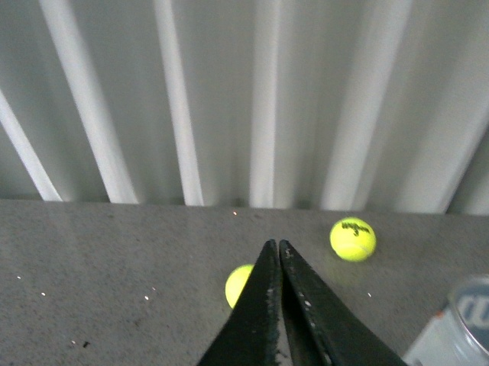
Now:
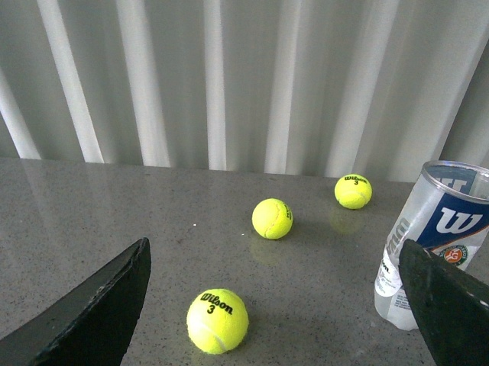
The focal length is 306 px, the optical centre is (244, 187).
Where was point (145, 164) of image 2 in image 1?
[111, 200]
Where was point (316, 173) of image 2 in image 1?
[310, 204]
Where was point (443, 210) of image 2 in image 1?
out of view
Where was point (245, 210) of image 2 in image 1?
[221, 268]
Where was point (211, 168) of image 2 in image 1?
[187, 203]
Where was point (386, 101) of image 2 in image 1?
[392, 125]
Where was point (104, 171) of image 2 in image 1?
[60, 213]
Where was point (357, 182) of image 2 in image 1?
[357, 233]
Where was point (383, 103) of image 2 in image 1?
[388, 127]
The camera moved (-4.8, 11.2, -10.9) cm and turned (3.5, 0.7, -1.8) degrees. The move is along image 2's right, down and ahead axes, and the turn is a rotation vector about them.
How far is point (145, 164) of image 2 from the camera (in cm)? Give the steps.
Match in image 1: (111, 200)
Lens distortion: small
With the camera's turn undone = (111, 200) rotated by (-3.5, -0.7, 1.8) degrees = (105, 215)
Parallax in y = 215 - 164 = 51 px
Pixels from centre = 215 - 187 = 28 px
Depth = (focal length * move down - pixels from centre * move ahead) / parallax = (306 * 11.2 - 28 * (-10.9)) / 51 = (3427.2 - (-305.2)) / 51 = 3732.4 / 51 = 73.2 cm
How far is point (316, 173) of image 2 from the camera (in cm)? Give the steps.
Match in image 1: (310, 204)
Lens distortion: small
With the camera's turn undone = (310, 204) rotated by (-3.5, -0.7, 1.8) degrees = (306, 225)
Parallax in y = 225 - 173 = 52 px
Pixels from centre = 225 - 187 = 38 px
Depth = (focal length * move down - pixels from centre * move ahead) / parallax = (306 * 11.2 - 38 * (-10.9)) / 52 = (3427.2 - (-414.2)) / 52 = 3841.4 / 52 = 73.9 cm
